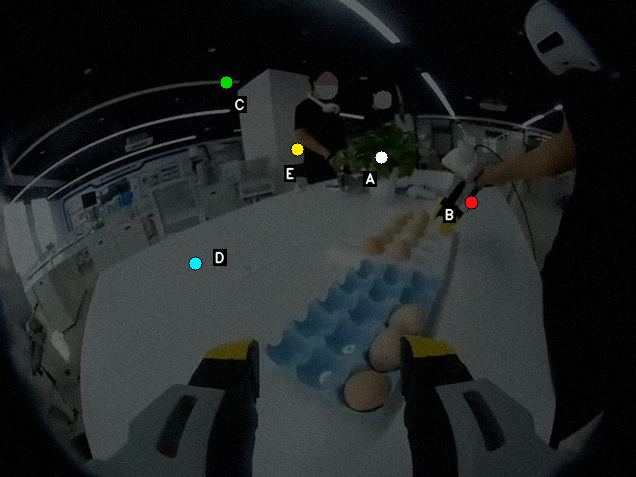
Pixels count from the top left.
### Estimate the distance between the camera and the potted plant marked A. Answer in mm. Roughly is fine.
776

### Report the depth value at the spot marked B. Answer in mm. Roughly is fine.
367

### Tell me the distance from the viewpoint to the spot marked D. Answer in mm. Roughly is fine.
492

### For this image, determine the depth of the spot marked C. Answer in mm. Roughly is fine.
2918

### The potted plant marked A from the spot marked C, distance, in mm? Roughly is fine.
4119

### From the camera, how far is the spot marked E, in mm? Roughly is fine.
3304

